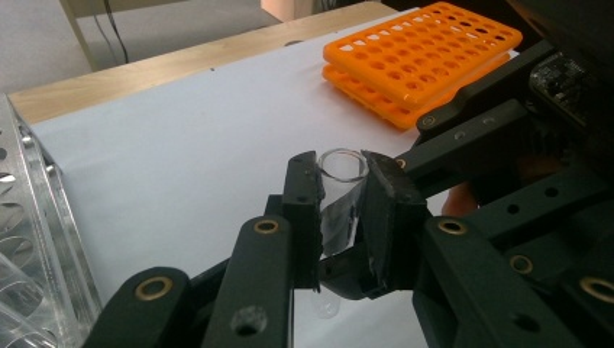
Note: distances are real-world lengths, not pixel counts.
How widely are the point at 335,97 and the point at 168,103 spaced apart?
0.581 feet

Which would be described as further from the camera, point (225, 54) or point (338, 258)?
point (225, 54)

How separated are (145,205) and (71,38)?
82.46 inches

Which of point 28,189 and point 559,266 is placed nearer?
point 559,266

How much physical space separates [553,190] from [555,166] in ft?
0.079

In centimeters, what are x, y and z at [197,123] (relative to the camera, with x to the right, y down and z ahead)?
(-10.6, -4.9, 30.6)

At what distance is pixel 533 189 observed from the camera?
8.7 centimetres

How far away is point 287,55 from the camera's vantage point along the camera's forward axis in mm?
405

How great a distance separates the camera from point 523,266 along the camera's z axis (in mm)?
79

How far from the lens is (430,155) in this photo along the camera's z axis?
0.113 meters

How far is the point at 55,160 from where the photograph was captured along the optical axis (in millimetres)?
263

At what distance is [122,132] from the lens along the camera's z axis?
0.955ft

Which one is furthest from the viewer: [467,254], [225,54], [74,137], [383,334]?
[225,54]

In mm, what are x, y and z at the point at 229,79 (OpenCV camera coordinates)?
(-89, -109, 361)

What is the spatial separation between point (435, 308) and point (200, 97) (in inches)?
12.59

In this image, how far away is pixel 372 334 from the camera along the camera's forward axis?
0.191 m

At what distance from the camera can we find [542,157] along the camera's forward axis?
106mm
